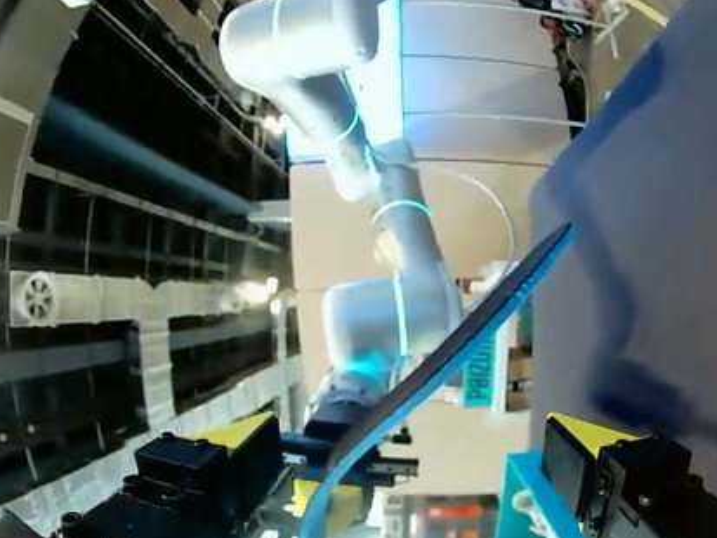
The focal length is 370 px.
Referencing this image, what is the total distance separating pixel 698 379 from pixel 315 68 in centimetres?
55.4

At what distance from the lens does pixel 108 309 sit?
392.0 centimetres

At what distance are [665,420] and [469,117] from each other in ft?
7.09

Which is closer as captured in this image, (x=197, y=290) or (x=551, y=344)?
(x=551, y=344)

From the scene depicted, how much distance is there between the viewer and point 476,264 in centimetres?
214.5

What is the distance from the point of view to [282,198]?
7395 mm

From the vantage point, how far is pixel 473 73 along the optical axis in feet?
7.04

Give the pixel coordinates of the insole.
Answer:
(433, 375)

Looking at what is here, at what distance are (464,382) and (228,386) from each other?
5.54 meters

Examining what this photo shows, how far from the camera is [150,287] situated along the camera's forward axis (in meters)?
4.64

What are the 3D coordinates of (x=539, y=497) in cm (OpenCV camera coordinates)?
(25.8, 34.5, 42.3)

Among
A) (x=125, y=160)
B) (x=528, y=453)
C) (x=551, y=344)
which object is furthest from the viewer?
(x=125, y=160)

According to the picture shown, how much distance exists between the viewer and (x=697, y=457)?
0.23 m

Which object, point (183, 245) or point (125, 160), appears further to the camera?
point (183, 245)

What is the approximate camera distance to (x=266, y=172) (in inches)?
287.61

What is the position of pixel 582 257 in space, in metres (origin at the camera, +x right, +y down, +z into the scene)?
(0.428, -0.025, 0.613)

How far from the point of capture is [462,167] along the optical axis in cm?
210.3

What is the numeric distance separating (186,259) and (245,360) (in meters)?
2.48
